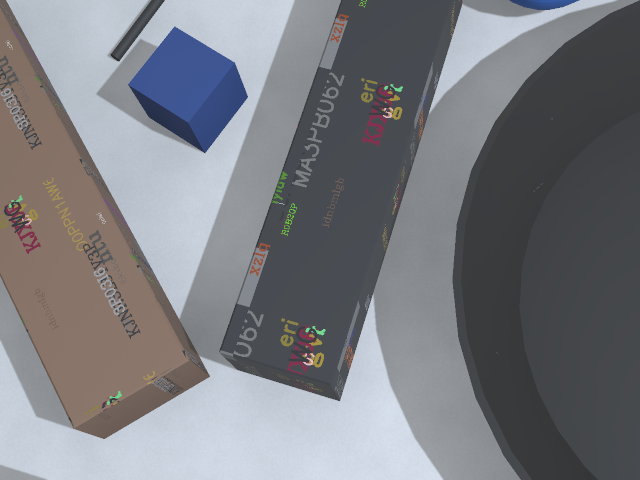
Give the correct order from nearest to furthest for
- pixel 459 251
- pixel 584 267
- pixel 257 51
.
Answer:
pixel 459 251 → pixel 584 267 → pixel 257 51

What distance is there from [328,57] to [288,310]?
0.335 feet

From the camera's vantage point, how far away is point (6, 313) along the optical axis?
0.398 metres

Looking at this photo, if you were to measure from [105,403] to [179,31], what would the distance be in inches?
6.04

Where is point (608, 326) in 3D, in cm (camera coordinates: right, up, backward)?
(11.0, -3.3, -36.7)

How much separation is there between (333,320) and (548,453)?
88 millimetres

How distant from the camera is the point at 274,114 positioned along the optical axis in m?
0.413

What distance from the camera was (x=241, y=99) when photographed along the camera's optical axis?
1.352 ft

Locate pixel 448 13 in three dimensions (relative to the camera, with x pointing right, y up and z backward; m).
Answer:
(0.051, 0.089, -0.379)

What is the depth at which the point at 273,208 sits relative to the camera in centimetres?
35.9

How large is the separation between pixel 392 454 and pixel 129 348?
0.106 m

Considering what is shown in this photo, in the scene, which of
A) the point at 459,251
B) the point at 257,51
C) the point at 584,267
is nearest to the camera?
the point at 459,251

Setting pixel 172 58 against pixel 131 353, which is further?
pixel 172 58

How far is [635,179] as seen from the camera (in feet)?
1.259

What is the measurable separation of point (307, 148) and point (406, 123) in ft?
0.127

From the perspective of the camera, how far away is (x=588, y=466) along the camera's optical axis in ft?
1.156

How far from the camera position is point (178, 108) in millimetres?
383

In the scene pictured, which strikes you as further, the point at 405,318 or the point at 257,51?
the point at 257,51

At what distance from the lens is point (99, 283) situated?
14.11 inches

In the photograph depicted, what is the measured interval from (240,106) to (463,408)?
15.8 centimetres

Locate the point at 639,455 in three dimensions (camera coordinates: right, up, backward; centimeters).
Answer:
(11.7, -7.9, -35.2)

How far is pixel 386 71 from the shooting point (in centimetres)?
37.1
